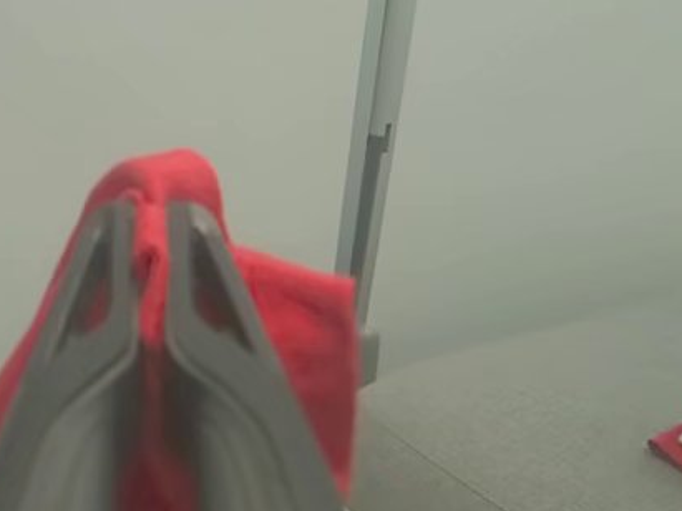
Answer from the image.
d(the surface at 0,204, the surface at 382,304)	0.55 m
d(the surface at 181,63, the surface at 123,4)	0.09 m
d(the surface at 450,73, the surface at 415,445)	0.53 m
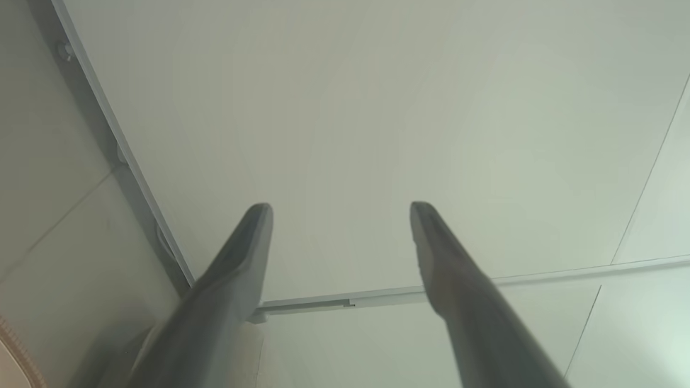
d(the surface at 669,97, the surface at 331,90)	0.68 m
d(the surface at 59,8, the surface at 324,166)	0.55 m
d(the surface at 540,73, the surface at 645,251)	0.64 m
